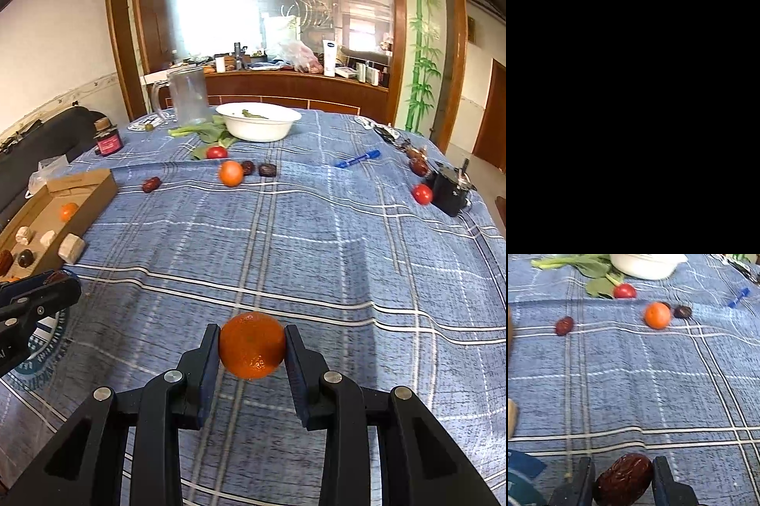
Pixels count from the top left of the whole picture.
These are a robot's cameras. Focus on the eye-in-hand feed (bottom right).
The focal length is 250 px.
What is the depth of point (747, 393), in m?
0.26
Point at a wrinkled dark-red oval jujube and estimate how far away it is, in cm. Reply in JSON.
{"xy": [623, 483], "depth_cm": 10.7}
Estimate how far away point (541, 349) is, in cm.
26.6
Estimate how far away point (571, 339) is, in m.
0.28
